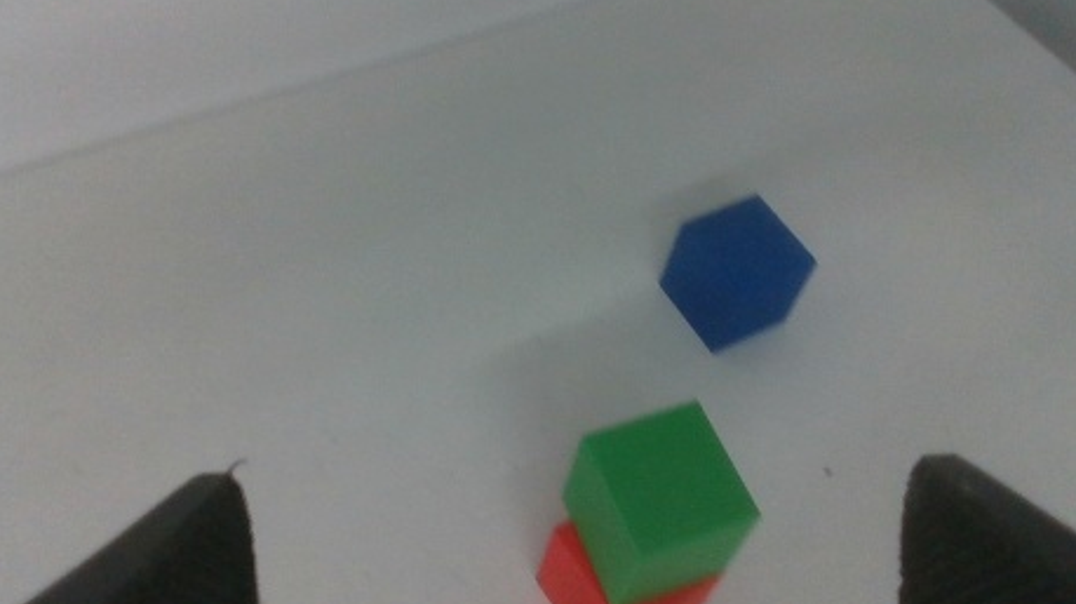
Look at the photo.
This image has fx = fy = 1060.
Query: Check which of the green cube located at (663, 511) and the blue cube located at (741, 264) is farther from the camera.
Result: blue cube
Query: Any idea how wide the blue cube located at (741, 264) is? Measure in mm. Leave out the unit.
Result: 71
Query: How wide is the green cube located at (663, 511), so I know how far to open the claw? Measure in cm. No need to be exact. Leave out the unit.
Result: 7
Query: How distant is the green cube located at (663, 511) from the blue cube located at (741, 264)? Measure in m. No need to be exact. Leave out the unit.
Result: 0.19
